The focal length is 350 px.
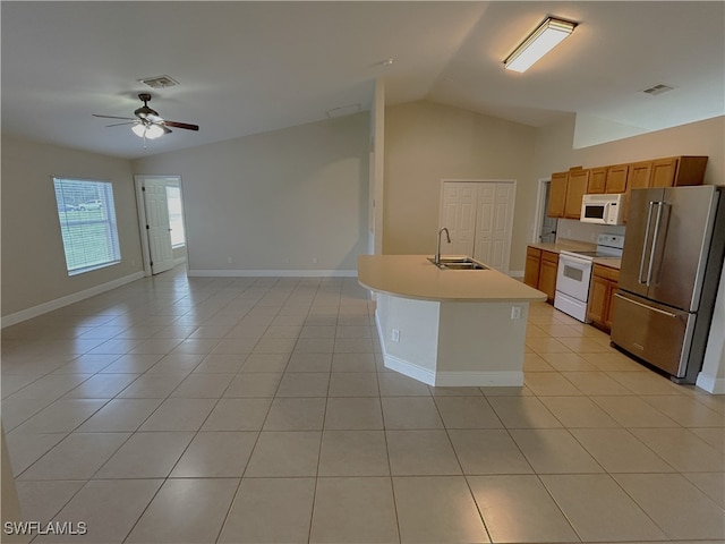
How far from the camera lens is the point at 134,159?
6.89 meters

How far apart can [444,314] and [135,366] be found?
2985 millimetres

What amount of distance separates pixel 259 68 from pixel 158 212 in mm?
5206

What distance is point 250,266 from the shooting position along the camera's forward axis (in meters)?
7.32

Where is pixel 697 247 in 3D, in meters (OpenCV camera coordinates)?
(2.78, -0.20, 2.91)

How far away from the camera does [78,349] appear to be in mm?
3793

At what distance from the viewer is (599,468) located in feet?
6.92

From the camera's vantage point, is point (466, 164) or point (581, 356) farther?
point (466, 164)

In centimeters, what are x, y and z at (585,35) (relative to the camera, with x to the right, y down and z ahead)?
(206, -218, 324)

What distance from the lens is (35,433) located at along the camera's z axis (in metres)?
2.42

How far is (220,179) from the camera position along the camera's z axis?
6.95 meters

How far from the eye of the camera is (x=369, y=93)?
553cm

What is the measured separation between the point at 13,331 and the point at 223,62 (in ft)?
13.5

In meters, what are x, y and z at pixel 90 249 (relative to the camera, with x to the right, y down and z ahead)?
(-4.63, -0.38, 5.97)

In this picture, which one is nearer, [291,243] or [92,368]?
[92,368]

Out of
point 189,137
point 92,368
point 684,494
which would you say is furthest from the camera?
point 189,137

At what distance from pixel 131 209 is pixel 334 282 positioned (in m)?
4.27

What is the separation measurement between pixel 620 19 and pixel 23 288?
725 cm

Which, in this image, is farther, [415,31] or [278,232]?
[278,232]

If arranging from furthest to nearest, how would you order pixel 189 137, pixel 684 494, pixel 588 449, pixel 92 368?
pixel 189 137
pixel 92 368
pixel 588 449
pixel 684 494

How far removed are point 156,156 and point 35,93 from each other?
3672mm

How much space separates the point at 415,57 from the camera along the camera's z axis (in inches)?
166

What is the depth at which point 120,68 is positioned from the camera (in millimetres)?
3150
